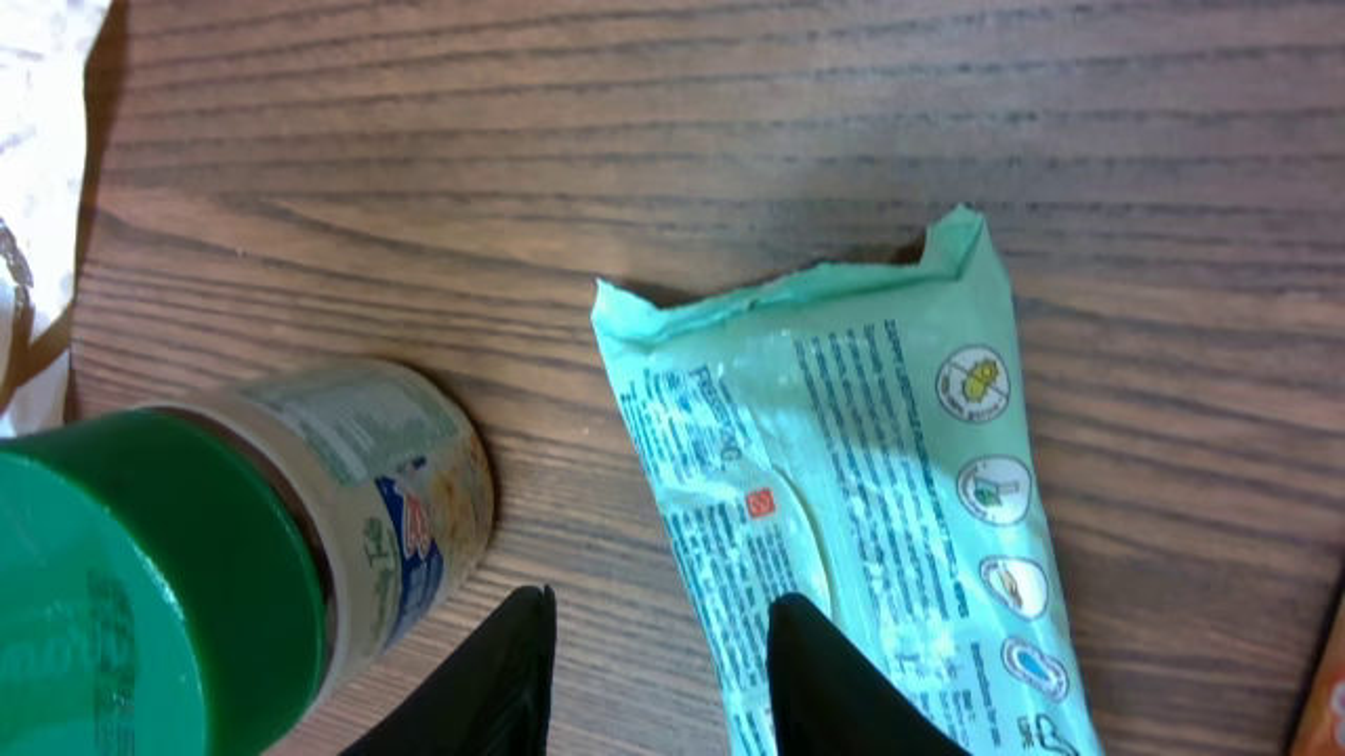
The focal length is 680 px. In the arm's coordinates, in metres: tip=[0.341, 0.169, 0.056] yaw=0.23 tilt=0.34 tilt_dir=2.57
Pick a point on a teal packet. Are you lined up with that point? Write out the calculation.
Teal packet: at (820, 389)
Where the gripper would land: (718, 509)
Gap right in the picture ≈ 0.019 m
Gap up in the picture ≈ 0.026 m
Picture right, in the arm's axes = (cos(yaw), sin(yaw)) = (cos(0.23), sin(0.23)) = (0.974, 0.228)
Picture up, in the arm's axes = (-sin(yaw), cos(yaw)) = (-0.228, 0.974)
Move = gap right × picture right + gap up × picture up = 0.019 × (0.974, 0.228) + 0.026 × (-0.228, 0.974) = (0.013, 0.030) m
New position = tip + move = (0.341, 0.169) + (0.013, 0.030) = (0.354, 0.199) m
Length of the move = √(0.013² + 0.030²) = 0.033 m
Lined up (within 0.02 m)? 0.033 ≥ 0.02, so no
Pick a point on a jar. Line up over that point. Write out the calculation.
Jar: at (244, 523)
Where the gripper would land: (718, 509)
Gap right in the picture ≈ -0.066 m
Gap up in the picture ≈ 0.009 m, ignoring height (the point only appears below the landing spot because of the viewpoint)
Picture right, in the arm's axes = (cos(yaw), sin(yaw)) = (cos(0.23), sin(0.23)) = (0.974, 0.228)
Picture up, in the arm's axes = (-sin(yaw), cos(yaw)) = (-0.228, 0.974)
Move = gap right × picture right + gap up × picture up = -0.066 × (0.974, 0.228) + 0.009 × (-0.228, 0.974) = (-0.066, -0.006) m
New position = tip + move = (0.341, 0.169) + (-0.066, -0.006) = (0.275, 0.163) m
Length of the move = √((-0.066)² + (-0.006)²) = 0.066 m
Lined up already (within 0.02 m)? 0.066 ≥ 0.02, so no
